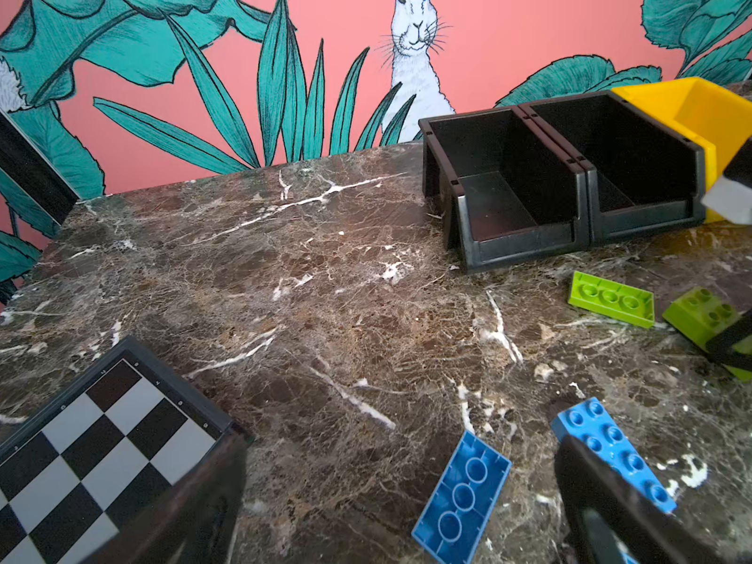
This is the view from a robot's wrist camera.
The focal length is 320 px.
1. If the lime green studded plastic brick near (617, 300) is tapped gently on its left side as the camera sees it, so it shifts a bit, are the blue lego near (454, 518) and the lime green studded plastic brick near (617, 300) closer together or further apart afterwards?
further apart
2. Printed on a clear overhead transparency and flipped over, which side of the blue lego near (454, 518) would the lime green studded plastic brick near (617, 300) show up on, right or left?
left
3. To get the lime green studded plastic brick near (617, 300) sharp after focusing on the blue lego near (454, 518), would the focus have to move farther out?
yes
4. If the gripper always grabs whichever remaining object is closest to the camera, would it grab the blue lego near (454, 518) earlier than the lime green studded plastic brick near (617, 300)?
yes
